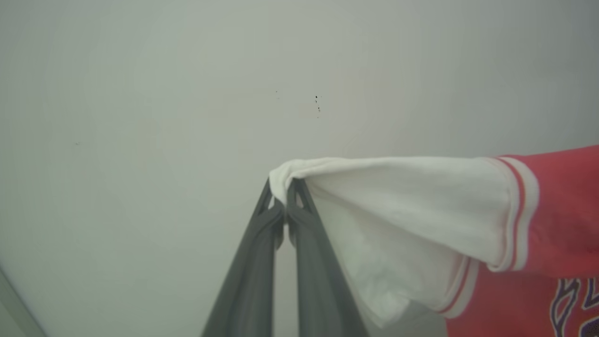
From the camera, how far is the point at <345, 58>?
Depth: 50.7 centimeters.
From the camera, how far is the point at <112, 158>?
Depth: 42.3 centimeters.
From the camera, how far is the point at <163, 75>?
Depth: 42.6 centimeters.
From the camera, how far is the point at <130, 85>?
Depth: 41.6 centimeters.
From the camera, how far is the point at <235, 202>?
Depth: 50.3 centimeters.
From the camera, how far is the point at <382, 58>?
Depth: 51.9 centimeters.
